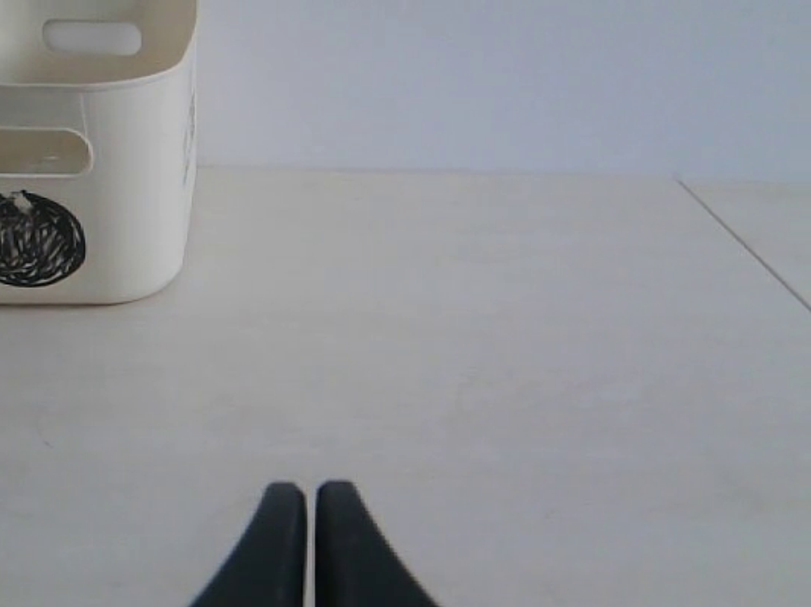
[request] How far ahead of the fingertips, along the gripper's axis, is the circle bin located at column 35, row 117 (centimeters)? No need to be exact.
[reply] about 31 cm
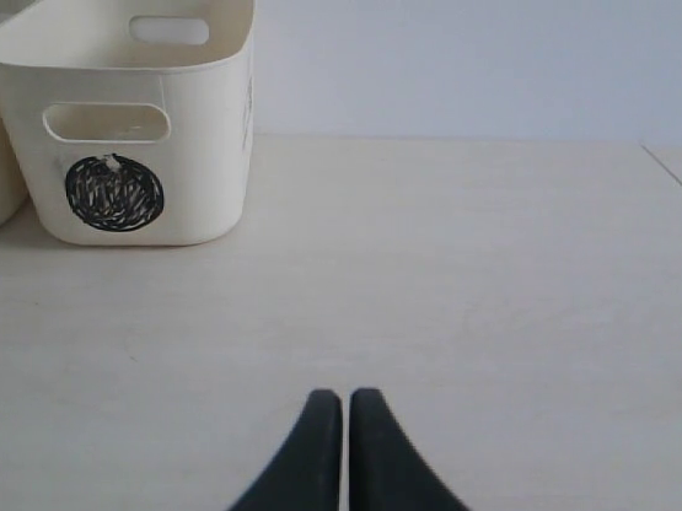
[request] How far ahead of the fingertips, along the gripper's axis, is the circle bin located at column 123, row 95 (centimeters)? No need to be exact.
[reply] about 31 cm
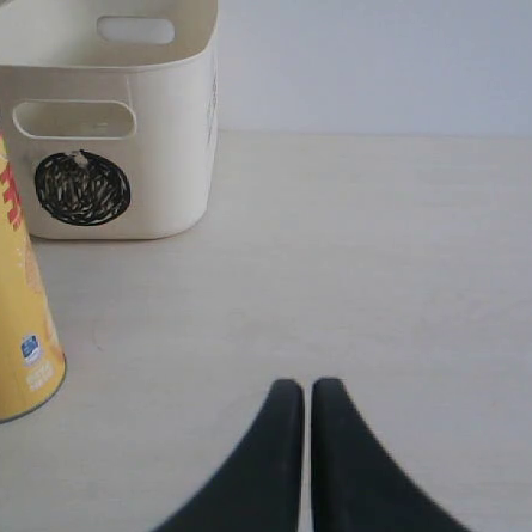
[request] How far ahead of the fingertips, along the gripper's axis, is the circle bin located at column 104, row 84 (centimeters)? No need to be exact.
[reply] about 31 cm
